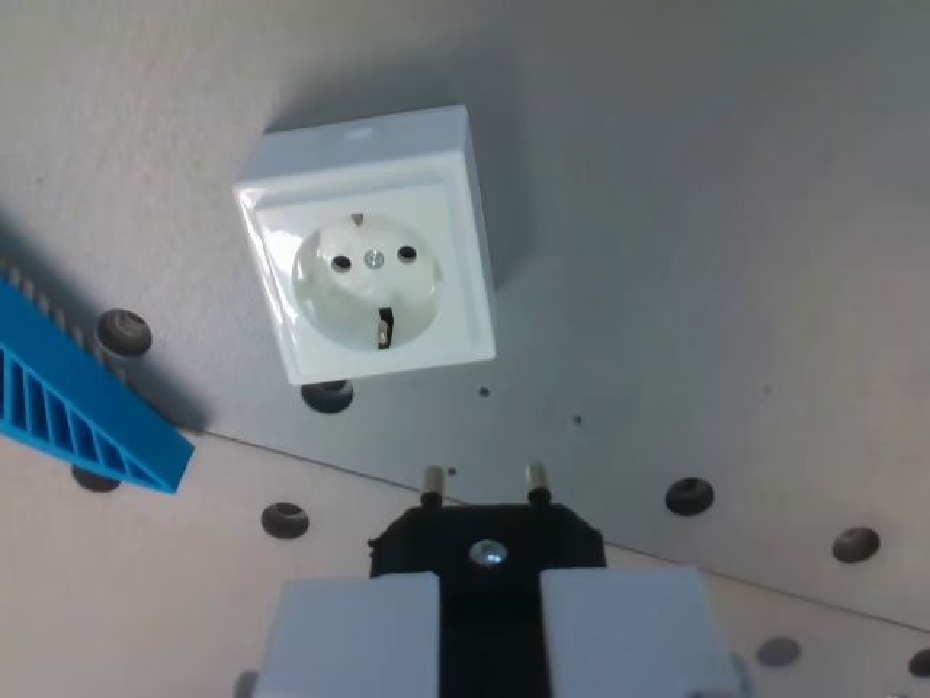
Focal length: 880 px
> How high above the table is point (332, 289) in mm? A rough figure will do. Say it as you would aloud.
Thirty-seven millimetres
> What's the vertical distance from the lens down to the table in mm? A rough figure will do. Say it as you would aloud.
Two hundred sixty-six millimetres
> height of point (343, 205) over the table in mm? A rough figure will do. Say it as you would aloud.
Fifty millimetres
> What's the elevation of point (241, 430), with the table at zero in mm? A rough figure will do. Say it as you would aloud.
Zero millimetres
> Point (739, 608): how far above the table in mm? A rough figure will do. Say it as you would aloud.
Zero millimetres
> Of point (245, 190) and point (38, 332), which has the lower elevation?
Point (38, 332)
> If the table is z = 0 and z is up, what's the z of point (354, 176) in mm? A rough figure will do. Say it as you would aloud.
Forty-eight millimetres
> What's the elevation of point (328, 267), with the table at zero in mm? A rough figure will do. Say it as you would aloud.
Thirty-five millimetres
